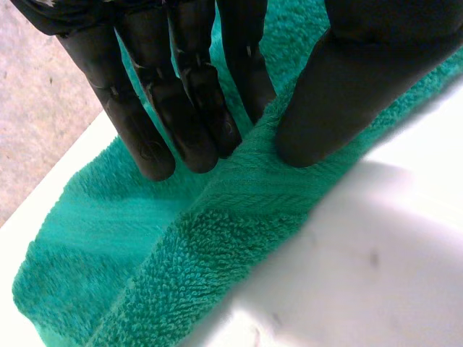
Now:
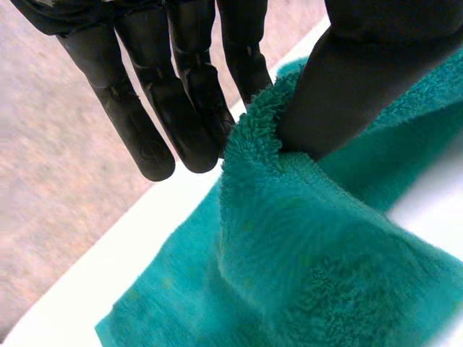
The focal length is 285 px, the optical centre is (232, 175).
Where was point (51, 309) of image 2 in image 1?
[16, 227]
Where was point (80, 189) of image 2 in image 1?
[27, 104]
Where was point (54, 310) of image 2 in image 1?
[19, 225]
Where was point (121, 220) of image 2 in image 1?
[80, 137]
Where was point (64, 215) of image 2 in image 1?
[13, 134]
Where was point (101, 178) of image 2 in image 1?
[50, 92]
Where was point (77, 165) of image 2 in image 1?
[18, 75]
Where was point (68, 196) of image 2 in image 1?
[13, 113]
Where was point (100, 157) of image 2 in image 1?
[45, 68]
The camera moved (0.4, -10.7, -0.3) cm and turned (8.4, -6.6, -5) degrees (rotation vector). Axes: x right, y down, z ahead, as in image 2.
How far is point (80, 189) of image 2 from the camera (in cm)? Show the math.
Match in image 1: (27, 104)
Lens distortion: small
With the camera's turn undone = (27, 104) rotated by (-8.4, 6.6, 5) degrees = (82, 136)
Parallax in y = 136 - 189 = -53 px
Pixels from centre = 136 - 175 = -39 px
Depth = (focal length * move down - pixels from centre * move ahead) / parallax = (285 * (-10.7) - (-39) * (-0.3)) / (-53) = (-3049.5 - 11.7) / (-53) = -3061.2 / (-53) = 57.8 cm
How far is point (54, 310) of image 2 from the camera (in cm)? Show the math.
Match in image 1: (19, 225)
Lens distortion: small
With the camera's turn undone = (19, 225) rotated by (-8.4, 6.6, 5) degrees = (56, 247)
Parallax in y = 247 - 310 = -63 px
Pixels from centre = 247 - 175 = 72 px
Depth = (focal length * move down - pixels from centre * move ahead) / parallax = (285 * (-10.7) - 72 * (-0.3)) / (-63) = (-3049.5 - (-21.6)) / (-63) = -3027.9 / (-63) = 48.1 cm
